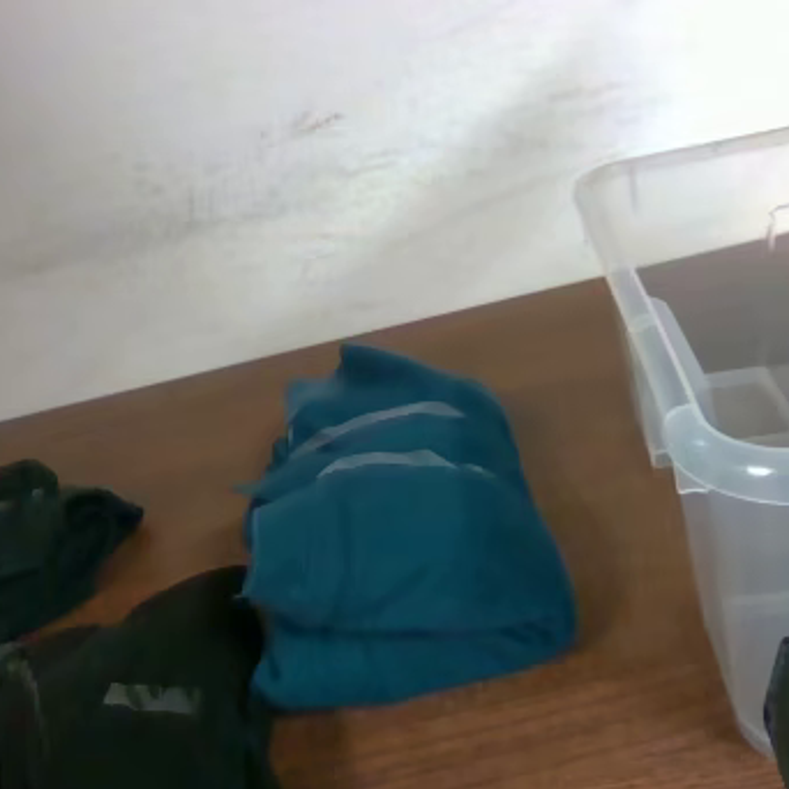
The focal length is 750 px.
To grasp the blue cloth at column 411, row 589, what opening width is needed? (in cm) 11.4 cm
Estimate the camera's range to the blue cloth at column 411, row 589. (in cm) 27.7 cm
